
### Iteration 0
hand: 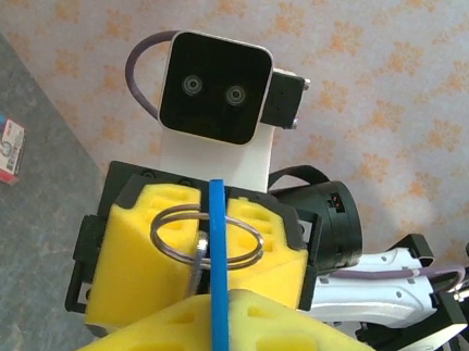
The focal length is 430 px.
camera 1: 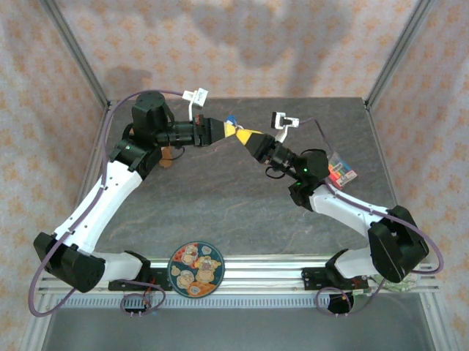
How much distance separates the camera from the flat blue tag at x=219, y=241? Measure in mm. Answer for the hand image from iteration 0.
It's about 69 mm away.

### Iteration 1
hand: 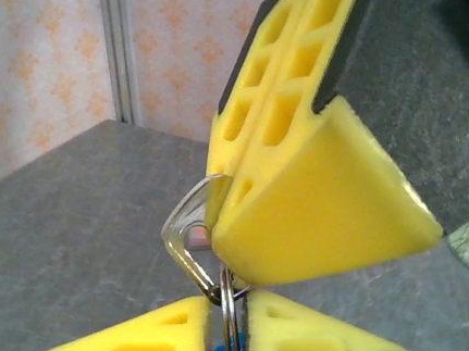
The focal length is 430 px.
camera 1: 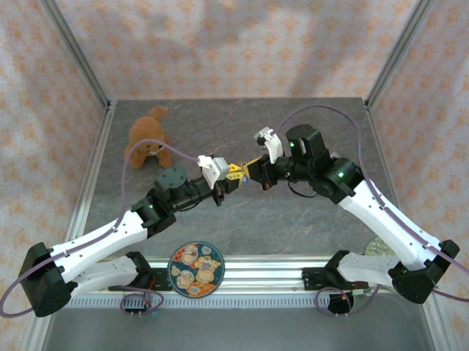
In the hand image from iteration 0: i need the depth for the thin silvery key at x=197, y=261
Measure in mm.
Around 103 mm.
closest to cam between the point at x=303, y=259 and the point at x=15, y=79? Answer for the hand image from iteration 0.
I'd say the point at x=303, y=259.
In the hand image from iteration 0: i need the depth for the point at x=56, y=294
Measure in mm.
The depth is 560 mm.
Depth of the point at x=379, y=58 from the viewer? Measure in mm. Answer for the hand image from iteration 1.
I'd estimate 68 mm.
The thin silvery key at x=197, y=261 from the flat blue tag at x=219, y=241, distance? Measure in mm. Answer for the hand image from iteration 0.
~36 mm
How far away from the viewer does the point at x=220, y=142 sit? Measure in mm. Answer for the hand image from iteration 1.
About 99 mm from the camera.
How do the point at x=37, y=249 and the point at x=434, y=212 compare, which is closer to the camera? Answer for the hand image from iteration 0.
Looks like the point at x=37, y=249.
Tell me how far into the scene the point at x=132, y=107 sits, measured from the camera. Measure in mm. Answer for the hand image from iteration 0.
Roughly 758 mm from the viewpoint.
